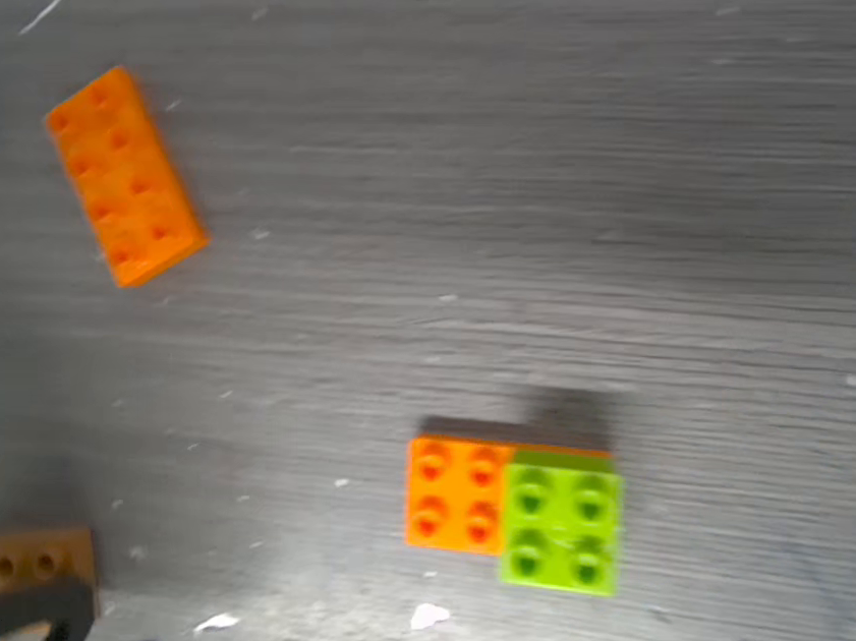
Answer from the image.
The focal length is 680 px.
What's the grasp width for the green square brick at column 565, row 489? Report lengths in metres. Return JSON.

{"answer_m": 0.031}

Looking at the orange brick at column 123, row 175, how wide is it? Report lengths in metres. Return JSON.

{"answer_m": 0.033}

Estimate how far the orange brick at column 123, row 175 lies from the green square brick at column 565, row 489 in the physical scene. Report lengths in metres. Return JSON.

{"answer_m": 0.173}

depth from camera for the orange brick at column 123, row 175
Report lengths in metres. Return JSON.

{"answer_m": 0.231}

What is the length of the orange brick at column 123, row 175 at its widest or tallest, whichever is longer? Report lengths in metres. Return JSON.

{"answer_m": 0.063}

What distance separates the green square brick at column 565, row 489 from the camera? Report lengths in metres. Return JSON.

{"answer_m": 0.187}

